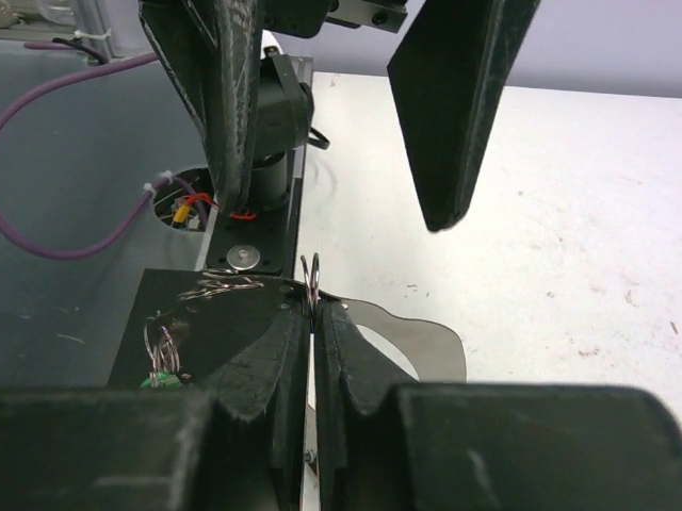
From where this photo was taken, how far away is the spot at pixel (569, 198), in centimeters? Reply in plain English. Looking through the camera, the spot at pixel (569, 198) is about 52.9 cm away.
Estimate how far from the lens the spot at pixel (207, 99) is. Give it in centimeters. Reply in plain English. The depth of the spot at pixel (207, 99) is 12.3 cm.
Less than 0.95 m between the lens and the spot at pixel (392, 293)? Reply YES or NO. YES
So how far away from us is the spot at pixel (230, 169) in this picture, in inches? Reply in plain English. The range from the camera to the spot at pixel (230, 169) is 4.2 in.
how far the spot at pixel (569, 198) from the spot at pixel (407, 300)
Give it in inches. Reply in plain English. A straight line from the spot at pixel (569, 198) to the spot at pixel (407, 300) would be 9.8 in long.
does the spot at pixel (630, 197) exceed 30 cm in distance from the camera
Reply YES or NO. YES
